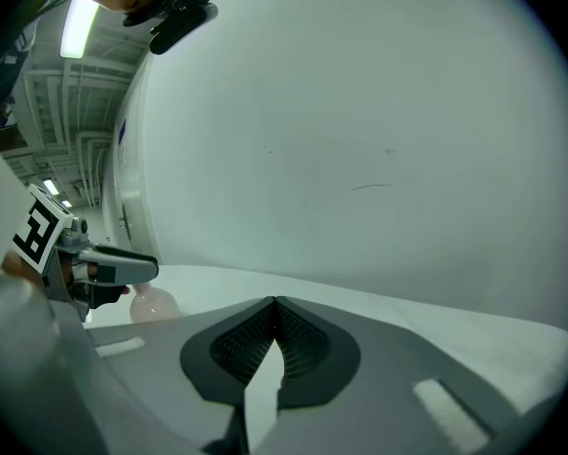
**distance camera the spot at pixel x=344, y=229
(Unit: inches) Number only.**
9

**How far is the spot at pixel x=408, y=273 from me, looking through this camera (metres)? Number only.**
0.20

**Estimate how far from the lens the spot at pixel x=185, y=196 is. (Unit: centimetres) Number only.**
38

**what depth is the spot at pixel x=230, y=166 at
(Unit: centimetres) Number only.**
29

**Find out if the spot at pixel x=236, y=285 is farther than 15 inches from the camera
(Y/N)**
N.

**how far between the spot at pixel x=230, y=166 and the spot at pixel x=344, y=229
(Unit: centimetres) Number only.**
26

